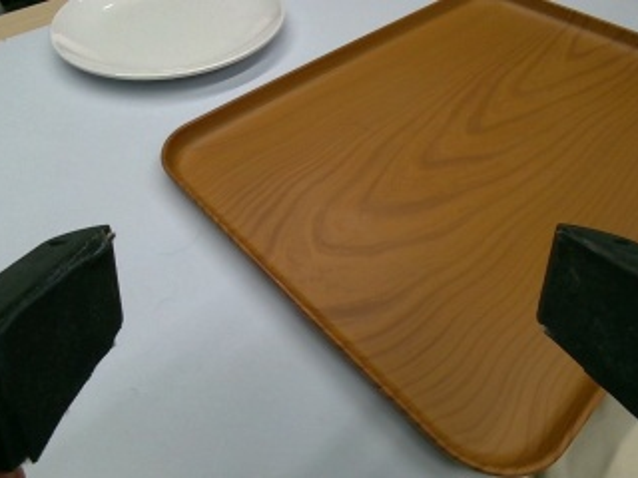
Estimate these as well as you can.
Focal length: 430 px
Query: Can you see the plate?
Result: Yes.
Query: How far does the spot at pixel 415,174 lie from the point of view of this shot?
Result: It's roughly 27.3 centimetres from the lens.
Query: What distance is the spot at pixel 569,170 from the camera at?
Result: Around 28.1 centimetres.
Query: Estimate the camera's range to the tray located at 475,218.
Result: Depth: 25.3 centimetres.
